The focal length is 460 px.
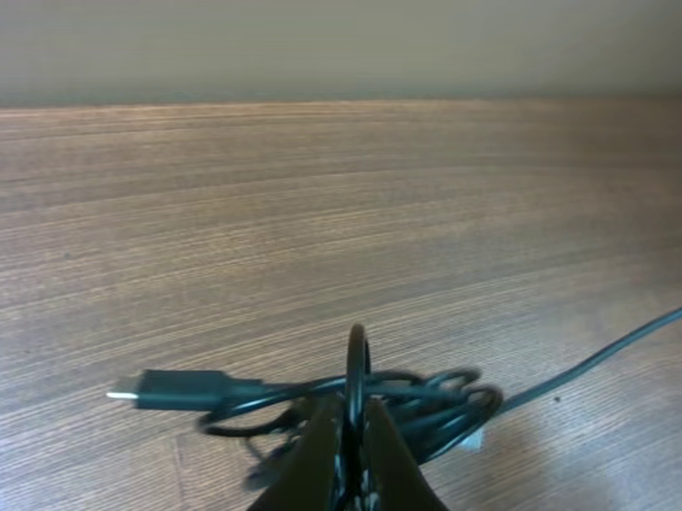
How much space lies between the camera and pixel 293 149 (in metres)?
0.433

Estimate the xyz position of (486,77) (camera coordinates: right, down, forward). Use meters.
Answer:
(0.178, -0.218, 0.554)

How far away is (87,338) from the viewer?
30.2 centimetres

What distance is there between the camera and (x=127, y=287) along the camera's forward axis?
32.6 cm

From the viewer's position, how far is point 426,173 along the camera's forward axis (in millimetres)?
467

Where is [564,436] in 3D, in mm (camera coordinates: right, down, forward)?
(179, 145, 359)

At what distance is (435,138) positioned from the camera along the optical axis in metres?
0.499

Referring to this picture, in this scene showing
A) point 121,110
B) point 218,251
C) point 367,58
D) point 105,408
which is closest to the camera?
point 105,408

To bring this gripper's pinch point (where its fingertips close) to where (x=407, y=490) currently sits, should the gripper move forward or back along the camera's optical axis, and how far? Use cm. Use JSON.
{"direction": "back", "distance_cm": 3.7}

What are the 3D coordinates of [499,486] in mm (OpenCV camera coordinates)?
(114, 166, 326)

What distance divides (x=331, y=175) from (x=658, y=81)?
1.971 feet

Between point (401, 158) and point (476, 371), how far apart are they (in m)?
0.222

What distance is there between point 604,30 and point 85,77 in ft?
1.877

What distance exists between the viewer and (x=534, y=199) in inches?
19.48

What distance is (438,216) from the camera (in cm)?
44.2

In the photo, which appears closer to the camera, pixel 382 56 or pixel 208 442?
pixel 208 442

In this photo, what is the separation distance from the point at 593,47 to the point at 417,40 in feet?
0.873

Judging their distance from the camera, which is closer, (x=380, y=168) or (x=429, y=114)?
(x=380, y=168)

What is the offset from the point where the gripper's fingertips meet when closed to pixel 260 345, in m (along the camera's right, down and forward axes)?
(-0.059, 0.030, 0.236)

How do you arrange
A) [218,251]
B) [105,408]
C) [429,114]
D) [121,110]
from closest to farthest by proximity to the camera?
[105,408], [218,251], [121,110], [429,114]

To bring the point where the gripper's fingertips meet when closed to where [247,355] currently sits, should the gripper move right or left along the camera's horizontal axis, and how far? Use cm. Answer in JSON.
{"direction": "left", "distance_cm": 6.7}

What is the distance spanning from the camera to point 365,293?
0.376 metres

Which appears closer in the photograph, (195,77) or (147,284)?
(147,284)

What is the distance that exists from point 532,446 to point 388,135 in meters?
0.318

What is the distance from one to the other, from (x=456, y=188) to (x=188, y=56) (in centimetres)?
27.9

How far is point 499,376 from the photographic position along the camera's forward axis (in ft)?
1.216

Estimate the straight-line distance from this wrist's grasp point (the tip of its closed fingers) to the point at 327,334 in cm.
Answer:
25.5
